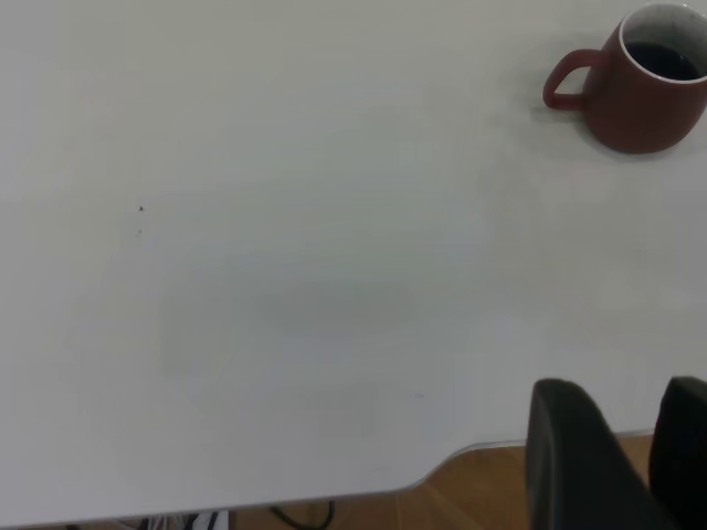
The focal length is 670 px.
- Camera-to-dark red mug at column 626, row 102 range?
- About 511 mm.
